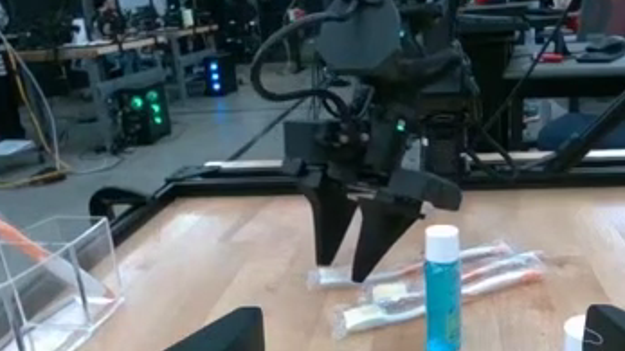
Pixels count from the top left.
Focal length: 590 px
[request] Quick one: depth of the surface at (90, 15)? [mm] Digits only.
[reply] 4314
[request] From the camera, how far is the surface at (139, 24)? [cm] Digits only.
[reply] 451.9
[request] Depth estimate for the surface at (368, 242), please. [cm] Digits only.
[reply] 47.8
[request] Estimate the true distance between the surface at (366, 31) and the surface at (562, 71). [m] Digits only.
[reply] 0.979
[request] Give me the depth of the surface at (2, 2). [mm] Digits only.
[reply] 3930
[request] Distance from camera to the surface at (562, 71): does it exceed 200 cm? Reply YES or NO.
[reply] NO
